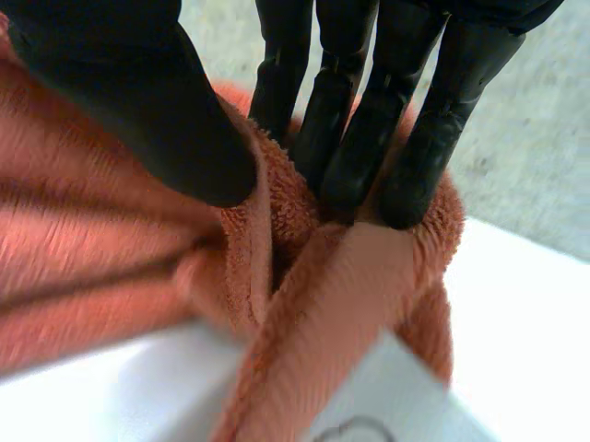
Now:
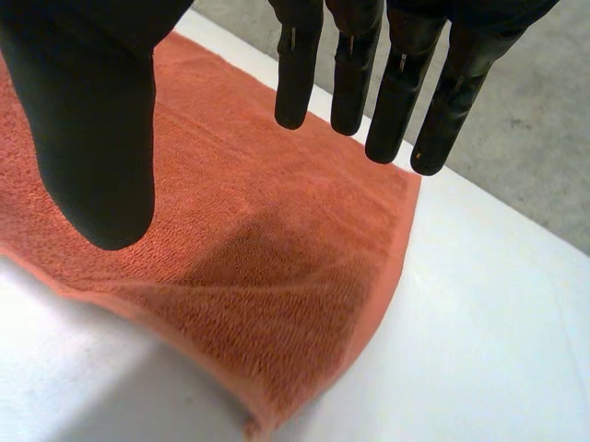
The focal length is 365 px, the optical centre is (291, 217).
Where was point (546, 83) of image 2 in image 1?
out of view
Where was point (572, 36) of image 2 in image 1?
out of view
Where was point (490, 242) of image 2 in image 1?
out of view
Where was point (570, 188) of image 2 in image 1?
out of view
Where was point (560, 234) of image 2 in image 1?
out of view
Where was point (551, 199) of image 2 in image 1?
out of view
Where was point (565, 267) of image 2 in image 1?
out of view
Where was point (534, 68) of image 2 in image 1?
out of view
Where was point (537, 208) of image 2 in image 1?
out of view
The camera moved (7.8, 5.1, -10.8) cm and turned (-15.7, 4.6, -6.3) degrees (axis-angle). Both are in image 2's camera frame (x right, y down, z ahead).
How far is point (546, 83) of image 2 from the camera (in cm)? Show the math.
Same point in image 1: out of view, so can't triangulate
Estimated depth ≈ 50.1 cm
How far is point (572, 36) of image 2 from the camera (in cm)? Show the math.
Same point in image 1: out of view, so can't triangulate
Estimated depth ≈ 47.0 cm
